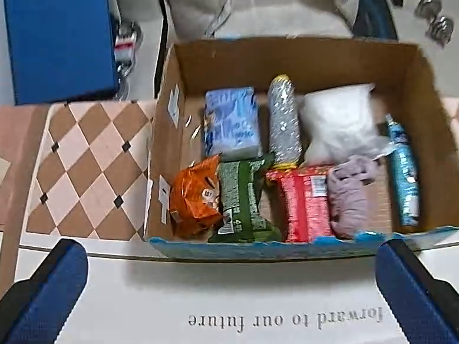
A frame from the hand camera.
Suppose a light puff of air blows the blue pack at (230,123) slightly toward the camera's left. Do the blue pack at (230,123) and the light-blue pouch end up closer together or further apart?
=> further apart
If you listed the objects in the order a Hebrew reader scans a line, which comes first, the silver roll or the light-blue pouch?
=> the light-blue pouch
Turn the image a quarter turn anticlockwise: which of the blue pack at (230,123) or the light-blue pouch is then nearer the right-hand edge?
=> the light-blue pouch
